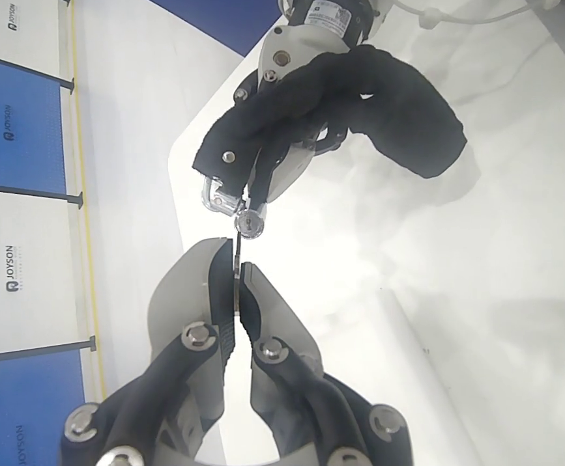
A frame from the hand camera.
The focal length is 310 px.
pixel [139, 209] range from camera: 215 cm
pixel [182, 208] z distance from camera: 65 cm
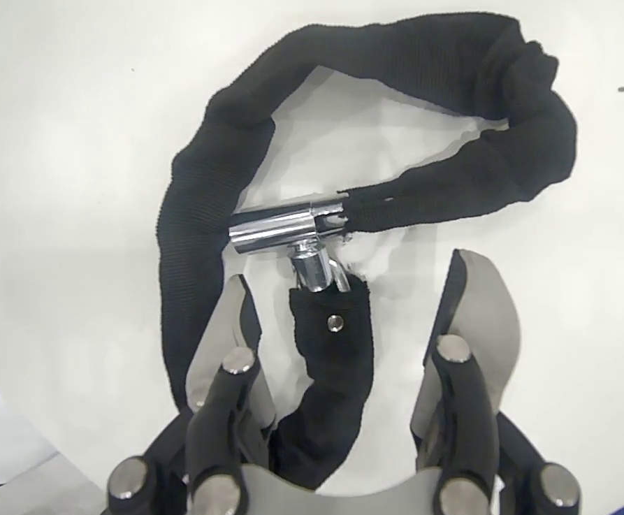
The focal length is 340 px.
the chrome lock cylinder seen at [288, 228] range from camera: 12 cm
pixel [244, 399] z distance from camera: 8 cm
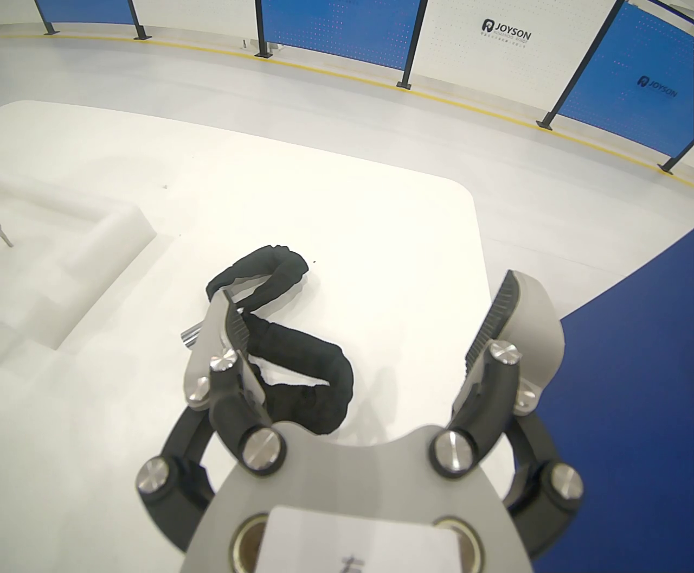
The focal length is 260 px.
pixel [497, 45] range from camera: 217 cm
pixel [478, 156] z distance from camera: 195 cm
